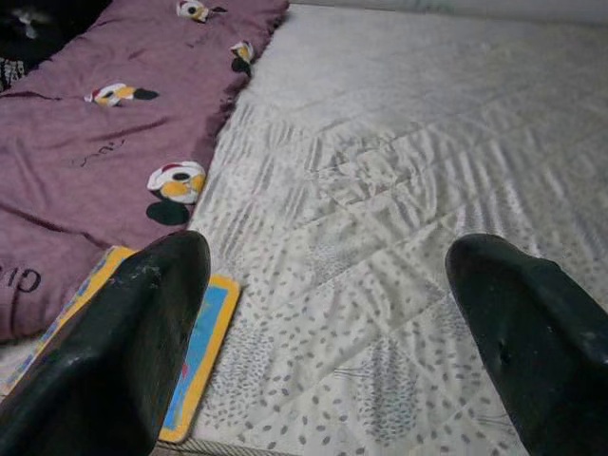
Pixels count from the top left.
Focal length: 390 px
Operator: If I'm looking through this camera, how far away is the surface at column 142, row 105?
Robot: 724 mm
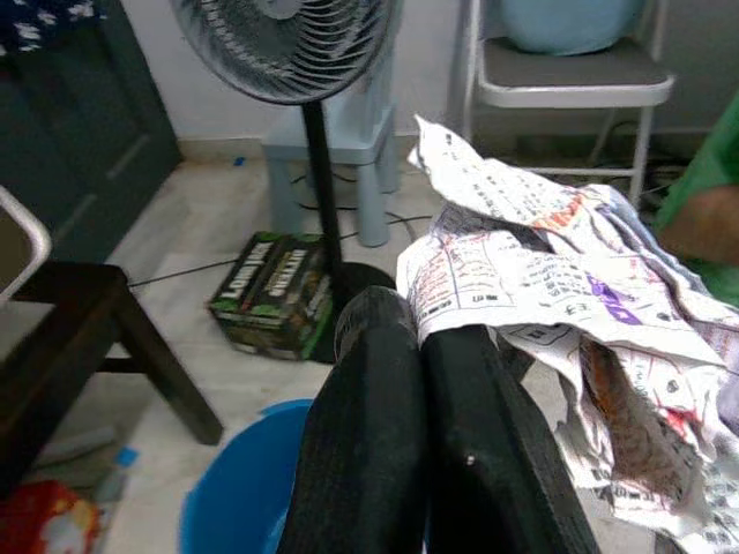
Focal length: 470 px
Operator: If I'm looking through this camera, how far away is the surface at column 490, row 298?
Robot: 81 mm
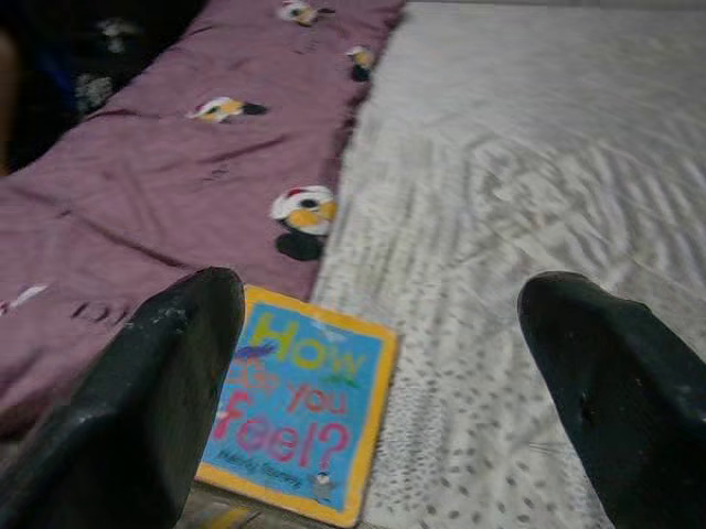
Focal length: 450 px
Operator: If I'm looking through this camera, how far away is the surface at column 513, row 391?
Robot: 400 mm
